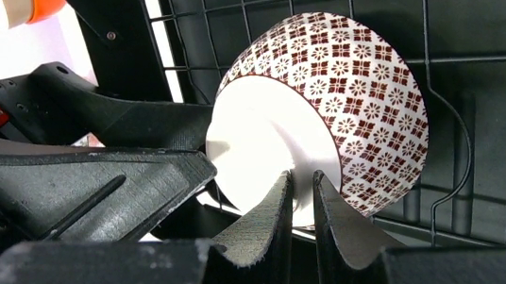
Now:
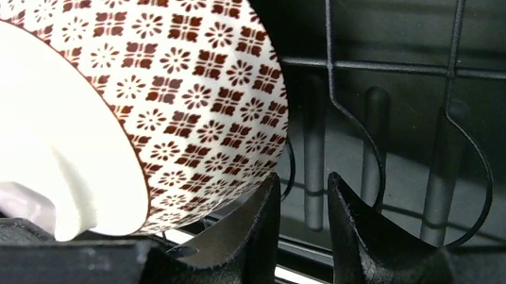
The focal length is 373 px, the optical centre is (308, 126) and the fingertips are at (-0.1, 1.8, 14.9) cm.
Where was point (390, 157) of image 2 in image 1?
[478, 146]
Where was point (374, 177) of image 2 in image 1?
[465, 168]
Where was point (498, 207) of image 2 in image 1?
out of view
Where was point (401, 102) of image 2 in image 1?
[484, 96]
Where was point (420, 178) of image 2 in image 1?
out of view
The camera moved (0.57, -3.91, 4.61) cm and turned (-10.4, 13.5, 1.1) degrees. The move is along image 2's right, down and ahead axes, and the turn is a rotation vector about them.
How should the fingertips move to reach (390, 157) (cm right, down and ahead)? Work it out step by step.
Same point in image 1: (478, 146)
Lens distortion: small
Corrected for the turn = (478, 146) rotated by (10.4, -13.5, -1.1) degrees = (381, 76)
Shift in y = 76 - 157 = -81 px
Pixels from centre = 76 - 126 = -50 px
Depth = (focal length * move down - pixels from centre * move ahead) / shift = (373 * (-3.91) - (-50) * 4.61) / (-81) = (-1458.43 - (-230.5)) / (-81) = -1227.93 / (-81) = 15.2 cm
Right of the camera = (x - centre x) * depth / focal length = (390 - 308) * 15.2 / 373 = 3.3 cm
Down from the camera = (y - centre y) * depth / focal length = (157 - 126) * 15.2 / 373 = 1.3 cm
Offset = (right, down, depth) - fingertips = (3.3, 1.3, 15.2) - (-0.1, 1.8, 14.9) = (3.4, -0.5, 0.3) cm
Would closing now pinch that exact spot? maybe
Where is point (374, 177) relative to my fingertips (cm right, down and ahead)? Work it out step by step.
Same point in image 1: (465, 168)
Lens distortion: small
Corrected for the turn = (465, 168) rotated by (10.4, -13.5, -1.1) degrees = (369, 97)
Shift in y = 97 - 177 = -80 px
Pixels from centre = 97 - 126 = -29 px
Depth = (focal length * move down - pixels from centre * move ahead) / shift = (373 * (-3.91) - (-29) * 4.61) / (-80) = (-1458.43 - (-133.69)) / (-80) = -1324.74 / (-80) = 16.6 cm
Right of the camera = (x - centre x) * depth / focal length = (374 - 308) * 16.6 / 373 = 2.9 cm
Down from the camera = (y - centre y) * depth / focal length = (177 - 126) * 16.6 / 373 = 2.3 cm
Offset = (right, down, depth) - fingertips = (2.9, 2.3, 16.6) - (-0.1, 1.8, 14.9) = (3.0, 0.5, 1.7) cm
Would closing now pinch that exact spot? maybe
